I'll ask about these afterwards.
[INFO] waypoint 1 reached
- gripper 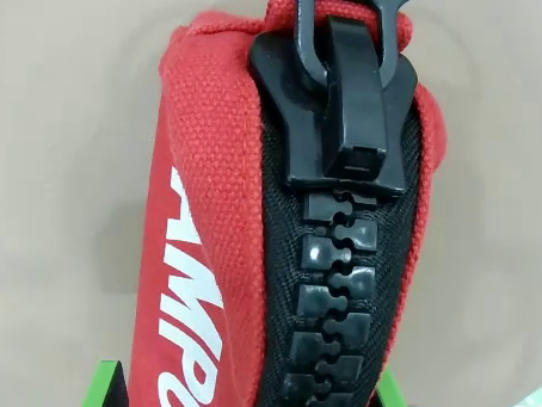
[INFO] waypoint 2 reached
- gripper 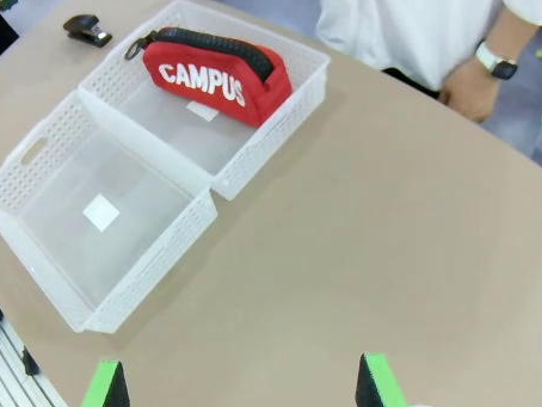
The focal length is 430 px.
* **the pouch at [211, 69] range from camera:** 536 mm
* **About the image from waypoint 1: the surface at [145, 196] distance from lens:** 164 mm
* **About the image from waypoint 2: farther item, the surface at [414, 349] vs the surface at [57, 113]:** The surface at [57, 113]
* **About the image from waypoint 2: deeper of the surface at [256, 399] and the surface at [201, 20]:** The surface at [201, 20]
